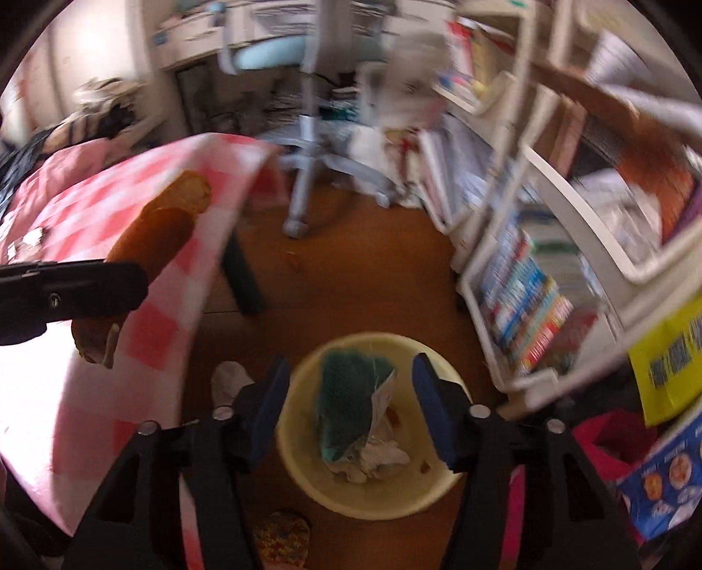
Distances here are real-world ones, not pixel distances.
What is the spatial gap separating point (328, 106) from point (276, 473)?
1468 millimetres

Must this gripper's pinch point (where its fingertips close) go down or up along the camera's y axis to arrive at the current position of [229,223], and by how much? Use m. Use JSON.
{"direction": "up", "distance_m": 0.124}

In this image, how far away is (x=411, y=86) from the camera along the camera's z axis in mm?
555

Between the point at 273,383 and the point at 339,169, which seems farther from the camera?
the point at 339,169

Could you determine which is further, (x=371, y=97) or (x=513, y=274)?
(x=371, y=97)

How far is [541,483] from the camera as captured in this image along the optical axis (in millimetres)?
49

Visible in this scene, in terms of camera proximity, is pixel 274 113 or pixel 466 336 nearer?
pixel 466 336

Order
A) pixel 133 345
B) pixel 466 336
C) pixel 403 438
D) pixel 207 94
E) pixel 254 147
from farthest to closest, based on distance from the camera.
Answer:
pixel 207 94 > pixel 466 336 > pixel 403 438 > pixel 254 147 > pixel 133 345

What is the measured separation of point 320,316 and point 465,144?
555 millimetres

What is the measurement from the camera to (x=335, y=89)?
1122 mm

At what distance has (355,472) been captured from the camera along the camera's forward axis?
35.0 cm

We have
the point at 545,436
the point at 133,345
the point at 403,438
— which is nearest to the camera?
the point at 545,436

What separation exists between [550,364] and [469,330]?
22.0 cm

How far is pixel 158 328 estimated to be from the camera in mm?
190

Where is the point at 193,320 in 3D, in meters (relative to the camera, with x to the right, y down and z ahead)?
(-0.161, 0.026, 0.243)

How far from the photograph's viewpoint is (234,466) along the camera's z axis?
6.0 centimetres

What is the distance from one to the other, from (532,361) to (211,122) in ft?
5.17

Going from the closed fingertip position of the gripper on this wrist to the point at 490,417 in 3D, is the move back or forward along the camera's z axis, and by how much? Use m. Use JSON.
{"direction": "back", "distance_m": 0.056}

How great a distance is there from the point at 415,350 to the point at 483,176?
49.0cm

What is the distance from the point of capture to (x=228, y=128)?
108.1 cm

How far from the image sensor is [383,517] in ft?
0.65

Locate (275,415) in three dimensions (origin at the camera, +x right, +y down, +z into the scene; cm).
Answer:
(-2.7, 4.4, 8.9)

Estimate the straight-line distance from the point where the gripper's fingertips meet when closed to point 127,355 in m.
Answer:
0.17

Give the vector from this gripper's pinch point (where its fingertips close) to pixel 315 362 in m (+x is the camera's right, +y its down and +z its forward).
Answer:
(-0.041, 0.039, 0.162)

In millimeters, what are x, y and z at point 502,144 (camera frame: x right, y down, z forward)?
(279, -277, 383)

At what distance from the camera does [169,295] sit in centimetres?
21.0

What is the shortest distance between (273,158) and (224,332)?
0.41m
